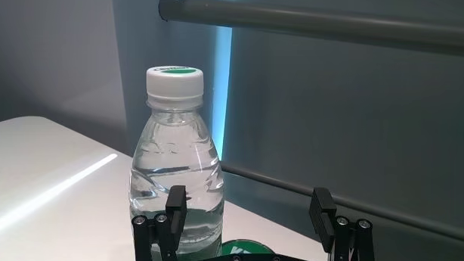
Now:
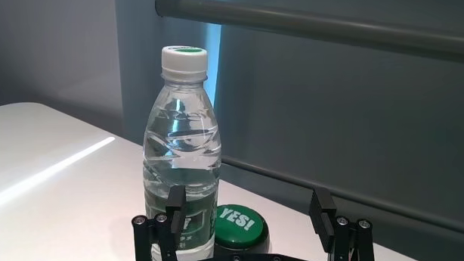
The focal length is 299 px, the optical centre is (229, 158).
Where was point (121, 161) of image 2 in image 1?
[122, 182]
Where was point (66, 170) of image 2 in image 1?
[62, 194]
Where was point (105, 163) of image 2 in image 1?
[104, 184]
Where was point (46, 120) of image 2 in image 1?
[46, 136]
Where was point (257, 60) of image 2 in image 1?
[270, 63]
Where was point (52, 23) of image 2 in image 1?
[51, 32]
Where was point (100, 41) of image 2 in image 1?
[99, 50]
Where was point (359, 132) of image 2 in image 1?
[383, 139]
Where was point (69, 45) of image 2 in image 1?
[69, 55]
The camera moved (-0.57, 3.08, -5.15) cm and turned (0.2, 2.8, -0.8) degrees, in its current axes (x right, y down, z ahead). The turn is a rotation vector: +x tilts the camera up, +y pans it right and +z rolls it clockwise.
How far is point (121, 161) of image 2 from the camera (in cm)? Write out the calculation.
In image 1: (122, 182)
Lens distortion: small
Corrected for the turn = (122, 182) rotated by (-0.2, -2.8, 0.8) degrees = (105, 182)
Parallax in y = 182 - 161 = 21 px
Pixels from centre = 182 - 158 = 24 px
Depth = (focal length · move down - pixels from centre · move ahead) / parallax = (299 · 3.08 - 24 · (-5.15)) / 21 = (920.92 - (-123.6)) / 21 = 1044.52 / 21 = 49.7 cm
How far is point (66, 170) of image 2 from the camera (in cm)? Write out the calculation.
In image 1: (62, 194)
Lens distortion: small
Corrected for the turn = (62, 194) rotated by (-0.2, -2.8, 0.8) degrees = (42, 194)
Parallax in x = 42 - 66 = -24 px
Pixels from centre = 42 - 229 = -187 px
Depth = (focal length · move right - pixels from centre · move ahead) / parallax = (299 · (-0.57) - (-187) · (-5.15)) / (-24) = (-170.43 - 963.05) / (-24) = -1133.48 / (-24) = 47.2 cm
